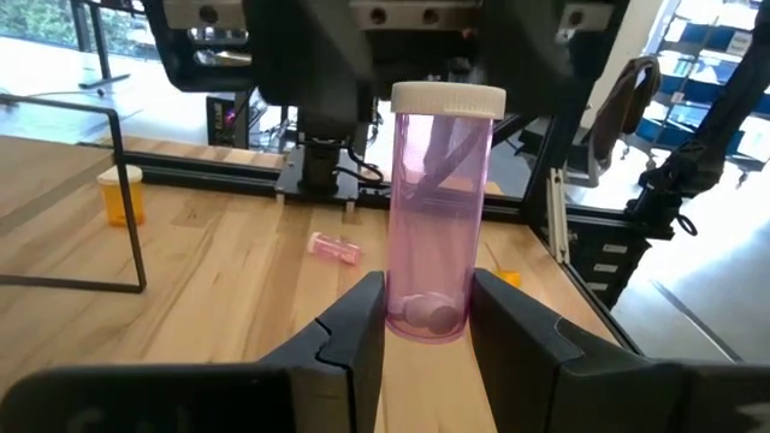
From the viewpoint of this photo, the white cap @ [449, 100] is 8 centimetres away.
